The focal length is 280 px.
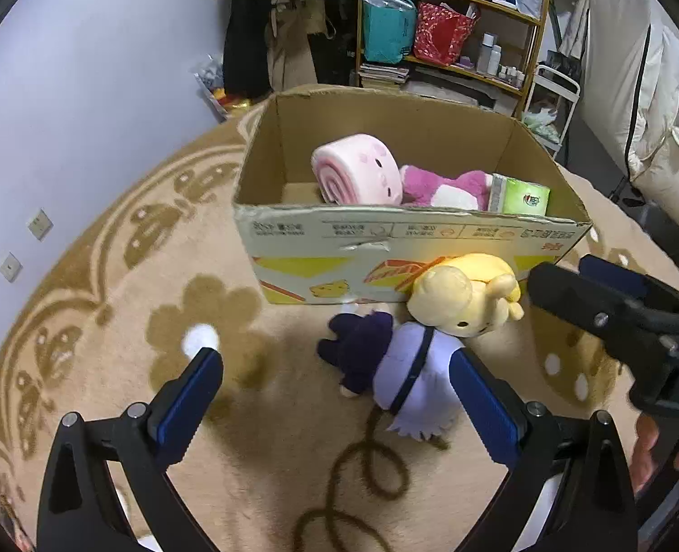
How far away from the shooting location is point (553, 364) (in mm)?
195

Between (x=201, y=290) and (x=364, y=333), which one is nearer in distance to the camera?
(x=364, y=333)

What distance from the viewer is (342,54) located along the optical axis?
926 millimetres

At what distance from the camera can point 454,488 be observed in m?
0.145

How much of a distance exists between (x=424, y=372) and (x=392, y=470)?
3.09 inches

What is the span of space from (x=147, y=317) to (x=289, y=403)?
14.6 centimetres

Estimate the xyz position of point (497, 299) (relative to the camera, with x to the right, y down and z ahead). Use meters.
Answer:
(0.093, 0.014, 0.146)

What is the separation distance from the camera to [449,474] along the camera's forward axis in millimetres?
152

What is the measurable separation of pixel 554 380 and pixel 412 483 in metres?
0.160

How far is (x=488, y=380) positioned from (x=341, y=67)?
4.211ft

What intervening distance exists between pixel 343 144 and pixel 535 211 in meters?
0.170

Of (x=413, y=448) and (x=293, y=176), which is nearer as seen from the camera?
(x=413, y=448)

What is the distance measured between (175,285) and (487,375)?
0.801ft

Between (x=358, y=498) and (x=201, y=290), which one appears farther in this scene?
(x=201, y=290)

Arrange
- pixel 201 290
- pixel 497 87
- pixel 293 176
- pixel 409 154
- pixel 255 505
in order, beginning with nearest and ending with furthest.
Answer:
pixel 255 505
pixel 201 290
pixel 409 154
pixel 293 176
pixel 497 87

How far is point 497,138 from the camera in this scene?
9.04 inches

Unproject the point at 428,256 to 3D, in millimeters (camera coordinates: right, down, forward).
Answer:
(54, -12, 163)

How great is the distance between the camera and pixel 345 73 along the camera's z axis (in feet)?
3.202

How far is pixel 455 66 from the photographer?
0.771 m

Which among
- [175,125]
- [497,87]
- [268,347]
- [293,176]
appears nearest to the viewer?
[268,347]

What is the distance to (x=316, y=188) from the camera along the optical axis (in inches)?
11.15

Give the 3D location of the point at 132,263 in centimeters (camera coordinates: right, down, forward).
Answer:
(-22.6, -1.2, 24.4)

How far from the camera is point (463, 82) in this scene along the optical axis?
0.830 m
